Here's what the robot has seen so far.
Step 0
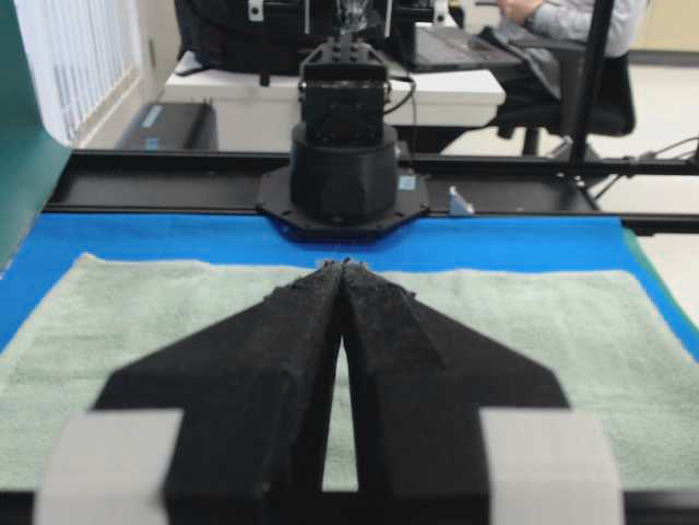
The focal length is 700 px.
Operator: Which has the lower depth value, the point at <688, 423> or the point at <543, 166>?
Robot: point at <688, 423>
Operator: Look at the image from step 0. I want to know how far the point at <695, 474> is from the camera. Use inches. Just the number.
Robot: 3.4
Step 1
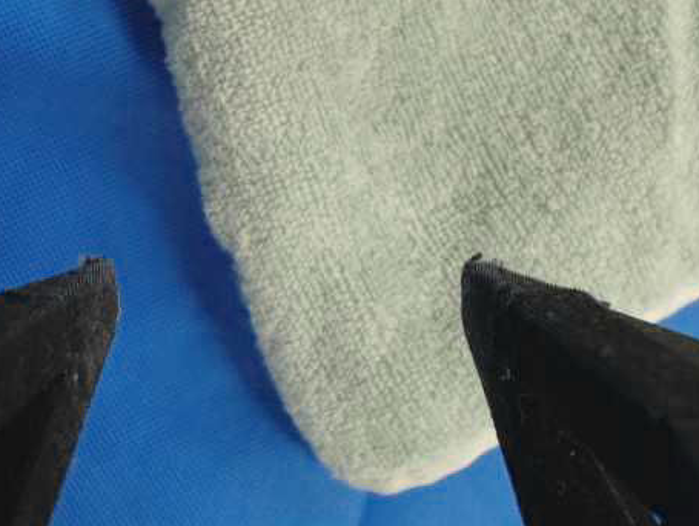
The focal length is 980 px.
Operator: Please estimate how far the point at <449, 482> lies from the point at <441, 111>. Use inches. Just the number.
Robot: 4.1
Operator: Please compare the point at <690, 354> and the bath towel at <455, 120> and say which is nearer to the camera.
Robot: point at <690, 354>
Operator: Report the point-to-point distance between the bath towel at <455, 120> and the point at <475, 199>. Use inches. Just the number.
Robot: 0.8
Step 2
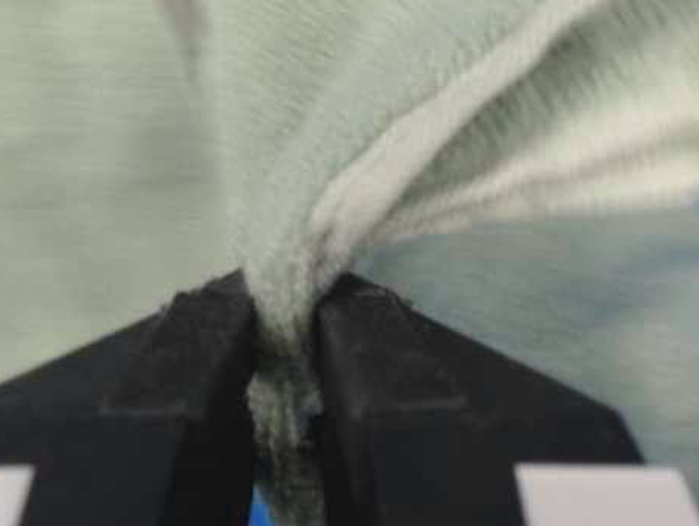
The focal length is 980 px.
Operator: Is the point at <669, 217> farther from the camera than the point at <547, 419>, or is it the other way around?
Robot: point at <669, 217>
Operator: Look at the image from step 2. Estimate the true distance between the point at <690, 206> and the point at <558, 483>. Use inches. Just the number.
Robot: 6.5
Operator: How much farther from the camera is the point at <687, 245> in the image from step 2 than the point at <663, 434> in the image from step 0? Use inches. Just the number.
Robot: 6.3
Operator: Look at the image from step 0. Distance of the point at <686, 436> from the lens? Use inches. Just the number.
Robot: 3.5
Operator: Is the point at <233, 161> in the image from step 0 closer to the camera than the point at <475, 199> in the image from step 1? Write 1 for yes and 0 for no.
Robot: 0
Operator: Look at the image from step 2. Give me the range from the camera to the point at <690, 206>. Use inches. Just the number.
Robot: 9.7
